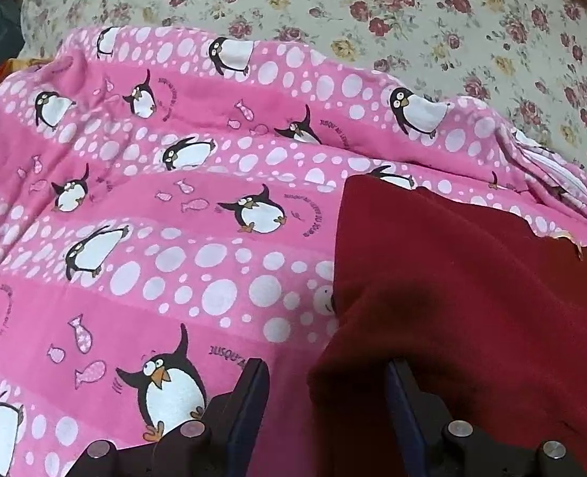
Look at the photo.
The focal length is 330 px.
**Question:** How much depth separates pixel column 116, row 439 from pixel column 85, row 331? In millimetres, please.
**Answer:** 39 millimetres

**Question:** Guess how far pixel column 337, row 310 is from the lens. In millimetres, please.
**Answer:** 158 millimetres

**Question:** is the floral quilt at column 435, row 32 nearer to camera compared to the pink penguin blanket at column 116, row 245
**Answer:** nope

